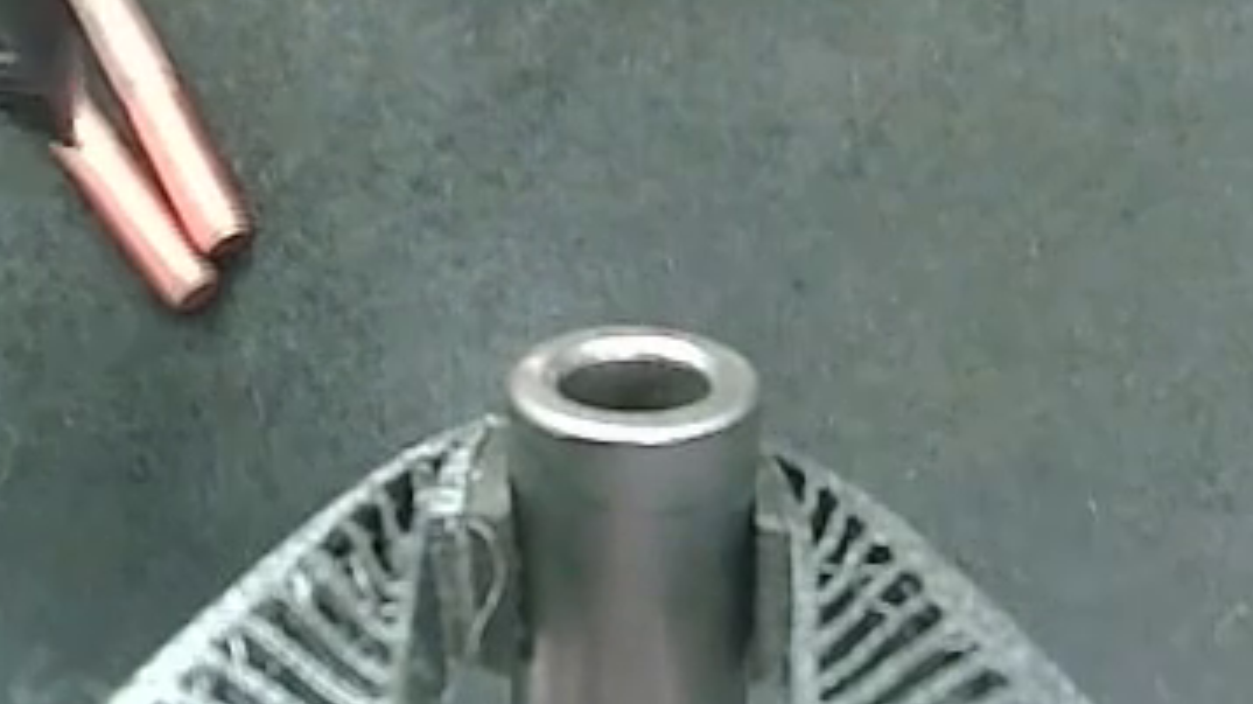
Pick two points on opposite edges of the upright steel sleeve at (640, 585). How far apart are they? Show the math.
True size ~ 1.8 cm
Endpoints: (523, 590), (753, 581)
Size in pixels = sqrt((753 - 523)**2 + (590 - 581)**2) = 230 px
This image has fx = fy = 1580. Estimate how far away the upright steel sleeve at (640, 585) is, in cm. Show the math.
Distance from the camera = focal length * true size / size in pixels = 1580 * 1.8 / 230 = 12.4 cm
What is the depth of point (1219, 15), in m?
0.238
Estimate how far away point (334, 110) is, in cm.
26.4
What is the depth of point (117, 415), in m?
0.257
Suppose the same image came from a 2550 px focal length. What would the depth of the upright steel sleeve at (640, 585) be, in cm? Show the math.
Distance from the camera = focal length * true size / size in pixels = 2550 * 1.8 / 230 = 20.0 cm
